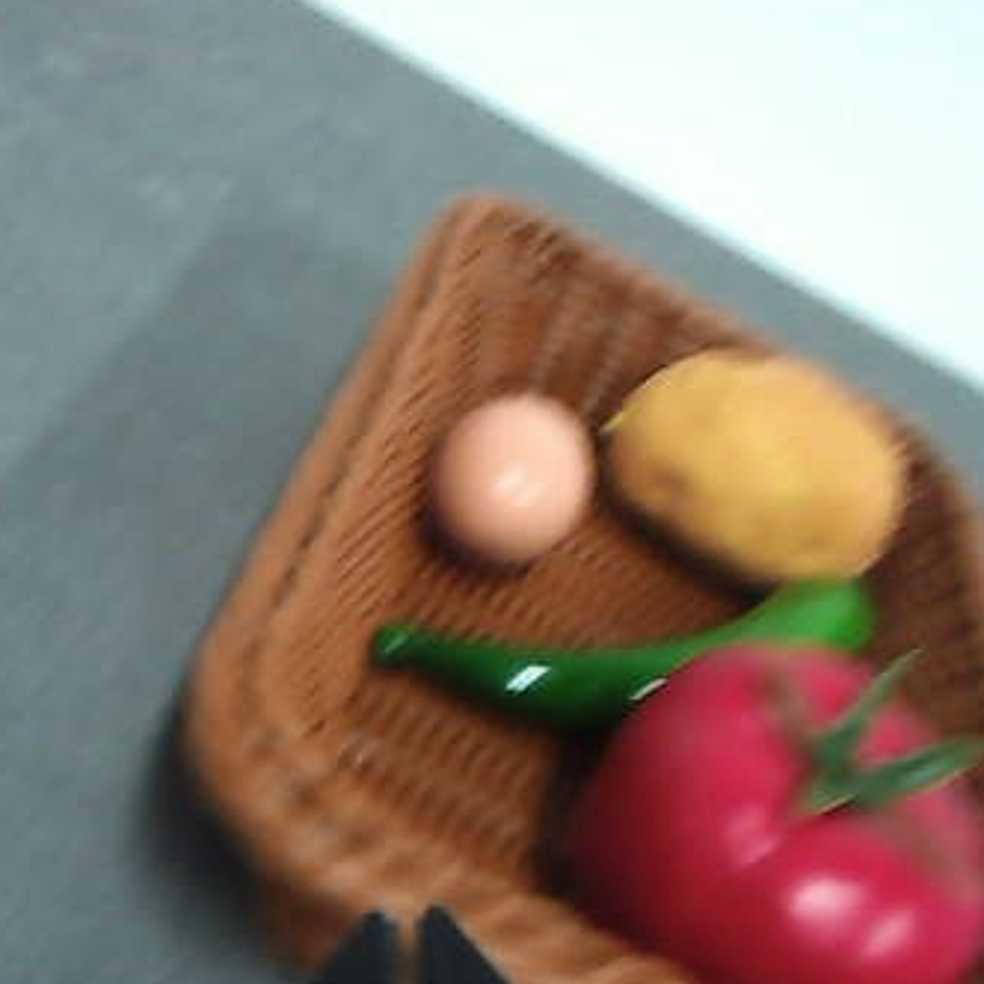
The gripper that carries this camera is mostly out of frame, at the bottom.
- Please estimate how far the green pepper lies ahead of the gripper tips along its pointing axis. No need to be exact. Don't use digits.
- nineteen centimetres
- Does aligning the hand with the green pepper involve moving right? Yes or no?
- yes
- How far forward, along the gripper's axis, is the tomato from the tips of the jaws? No need to be exact. Don't use digits.
- twelve centimetres
- The tomato, left of the hand or right of it?
- right
